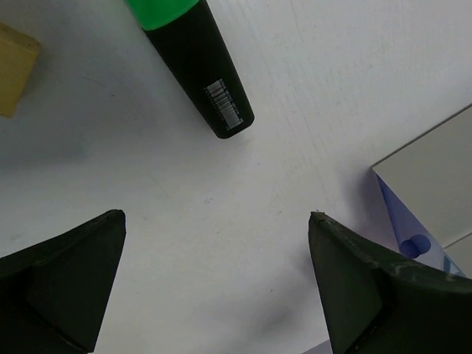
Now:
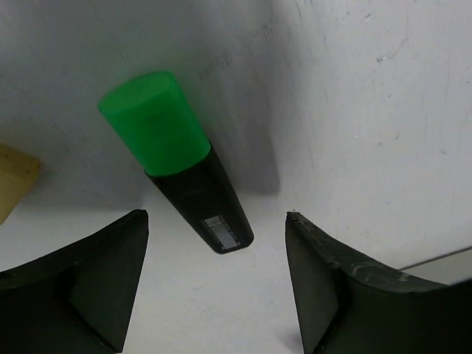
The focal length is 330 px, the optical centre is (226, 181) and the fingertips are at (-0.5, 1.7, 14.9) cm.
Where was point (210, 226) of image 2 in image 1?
[212, 96]
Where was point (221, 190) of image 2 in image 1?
[218, 47]
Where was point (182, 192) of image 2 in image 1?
[180, 49]
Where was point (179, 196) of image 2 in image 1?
[178, 56]
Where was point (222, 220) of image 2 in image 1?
[223, 86]
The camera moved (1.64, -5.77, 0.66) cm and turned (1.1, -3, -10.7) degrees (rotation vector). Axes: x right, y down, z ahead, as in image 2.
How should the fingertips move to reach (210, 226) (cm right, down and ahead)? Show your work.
In image 1: (212, 96)
Lens distortion: small
Corrected for the turn = (212, 96) rotated by (-1.1, 3, 10.7) degrees = (245, 103)
Shift in y = 103 − 226 = -123 px
Pixels from centre = 103 − 181 = -78 px
Depth = (focal length × move down − pixels from centre × move ahead) ÷ shift = (330 × (-5.77) − (-78) × 0.66) ÷ (-123) = (-1904.1 − (-51.48)) ÷ (-123) = -1852.62 ÷ (-123) = 15.1 cm
Right of the camera = (x − centre x) × depth ÷ focal length = (210 − 226) × 15.1 ÷ 330 = -0.7 cm
Down from the camera = (y − centre y) × depth ÷ focal length = (226 − 181) × 15.1 ÷ 330 = 2.1 cm
Offset = (right, down, depth) − fingertips = (-0.7, 2.1, 15.1) − (-0.5, 1.7, 14.9) = (-0.2, 0.4, 0.2) cm
Between the fingers? yes
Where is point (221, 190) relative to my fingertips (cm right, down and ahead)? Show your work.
In image 1: (218, 47)
Lens distortion: small
Corrected for the turn = (218, 47) rotated by (-1.1, 3, 10.7) degrees = (259, 56)
Shift in y = 56 − 190 = -134 px
Pixels from centre = 56 − 181 = -125 px
Depth = (focal length × move down − pixels from centre × move ahead) ÷ shift = (330 × (-5.77) − (-125) × 0.66) ÷ (-134) = (-1904.1 − (-82.5)) ÷ (-134) = -1821.6 ÷ (-134) = 13.6 cm
Right of the camera = (x − centre x) × depth ÷ focal length = (221 − 226) × 13.6 ÷ 330 = -0.2 cm
Down from the camera = (y − centre y) × depth ÷ focal length = (190 − 181) × 13.6 ÷ 330 = 0.4 cm
Offset = (right, down, depth) − fingertips = (-0.2, 0.4, 13.6) − (-0.5, 1.7, 14.9) = (0.3, -1.3, -1.3) cm
Between the fingers? no
